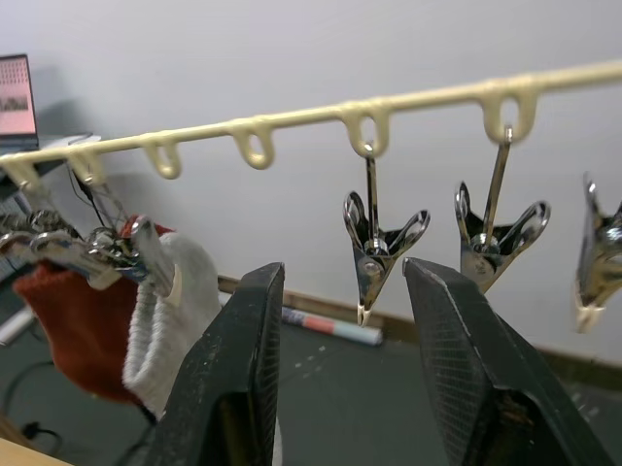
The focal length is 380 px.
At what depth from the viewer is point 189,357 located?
0.068 meters

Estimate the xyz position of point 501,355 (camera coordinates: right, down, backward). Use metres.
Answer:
(0.031, 0.021, -0.063)

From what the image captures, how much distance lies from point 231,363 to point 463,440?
0.044 metres

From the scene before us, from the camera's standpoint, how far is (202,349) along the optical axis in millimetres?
68

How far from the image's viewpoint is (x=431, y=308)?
0.284 feet

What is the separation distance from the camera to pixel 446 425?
0.246ft

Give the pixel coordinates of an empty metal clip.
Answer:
(374, 247)

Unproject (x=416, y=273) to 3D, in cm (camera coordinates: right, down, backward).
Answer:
(2.7, 1.1, -10.0)

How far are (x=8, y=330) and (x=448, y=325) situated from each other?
5.044 feet

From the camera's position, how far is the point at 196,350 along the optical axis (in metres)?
0.068

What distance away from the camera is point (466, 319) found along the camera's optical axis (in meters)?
0.070

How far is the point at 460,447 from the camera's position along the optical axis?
0.069 m

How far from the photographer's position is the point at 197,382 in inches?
2.43
